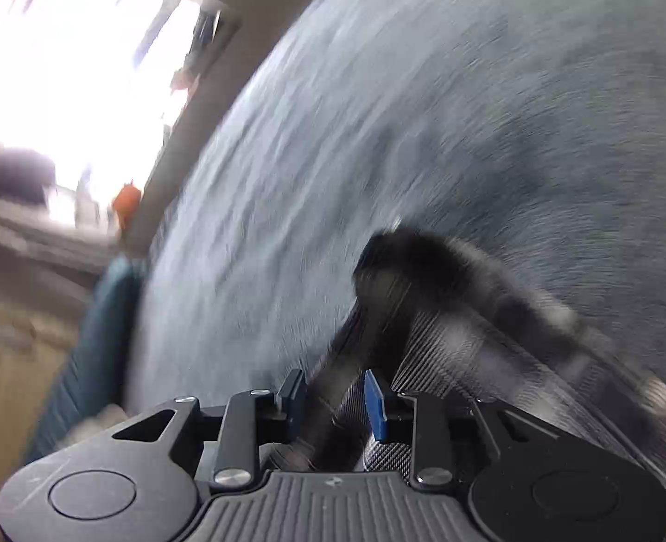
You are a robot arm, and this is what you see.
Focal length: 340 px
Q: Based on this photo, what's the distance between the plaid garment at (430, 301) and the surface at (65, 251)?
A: Approximately 2066 millimeters.
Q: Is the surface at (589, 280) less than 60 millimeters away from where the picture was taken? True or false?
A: False.
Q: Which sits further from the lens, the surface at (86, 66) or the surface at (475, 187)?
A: The surface at (86, 66), I'd say.
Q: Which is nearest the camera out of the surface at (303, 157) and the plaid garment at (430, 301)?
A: The plaid garment at (430, 301) is closer to the camera.
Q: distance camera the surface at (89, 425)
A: That's 722 millimeters.
